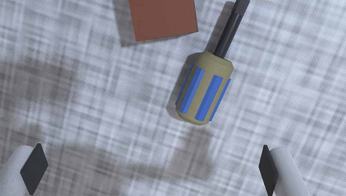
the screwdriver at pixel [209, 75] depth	6.5 inches
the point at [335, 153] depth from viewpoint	7.5 inches
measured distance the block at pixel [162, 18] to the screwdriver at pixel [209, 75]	1.7 inches
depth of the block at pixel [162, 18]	5.9 inches
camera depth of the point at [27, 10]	7.6 inches
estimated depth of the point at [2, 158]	8.9 inches
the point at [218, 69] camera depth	6.4 inches
